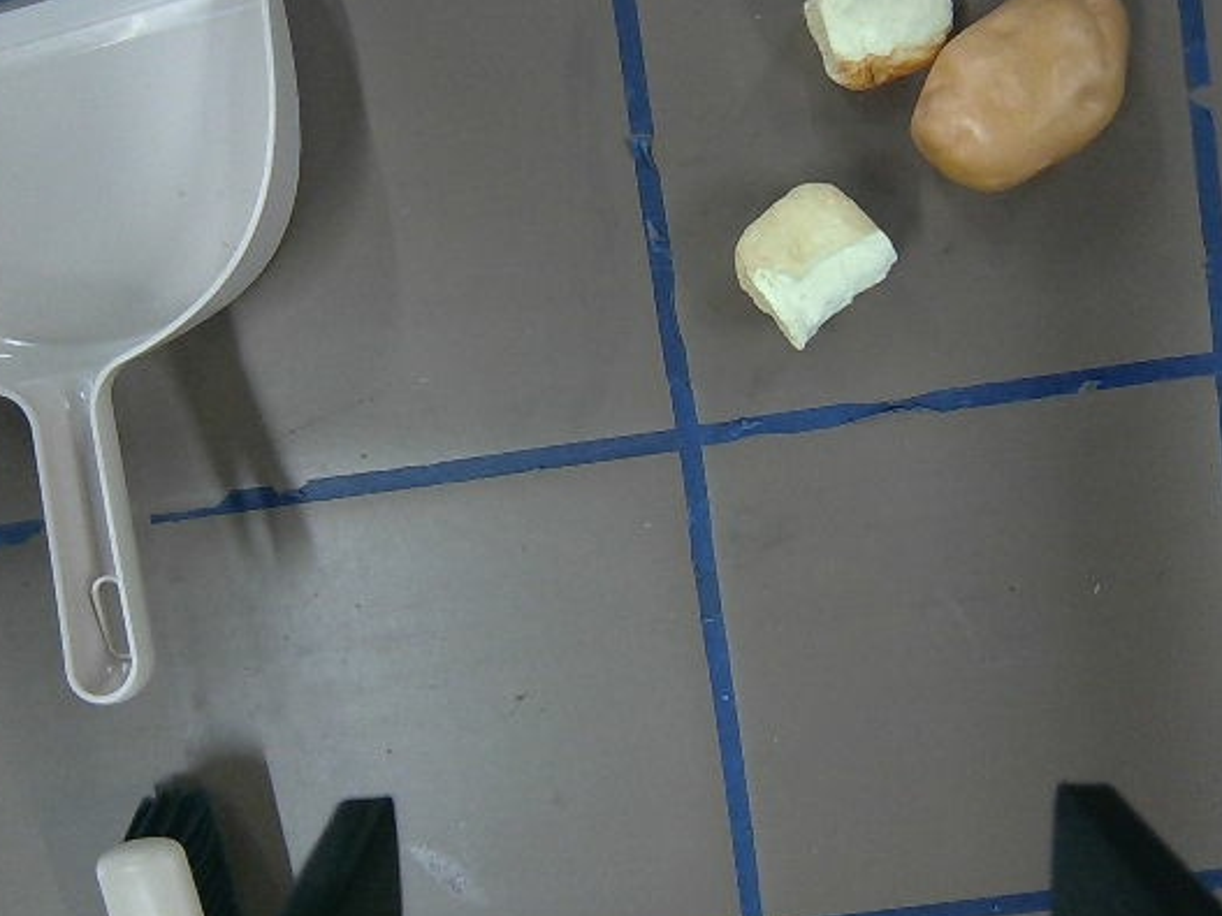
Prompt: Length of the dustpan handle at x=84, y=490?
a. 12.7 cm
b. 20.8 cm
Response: a. 12.7 cm

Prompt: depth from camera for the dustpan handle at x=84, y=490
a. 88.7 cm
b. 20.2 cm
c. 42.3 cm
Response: c. 42.3 cm

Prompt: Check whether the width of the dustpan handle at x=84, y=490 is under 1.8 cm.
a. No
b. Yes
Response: a. No

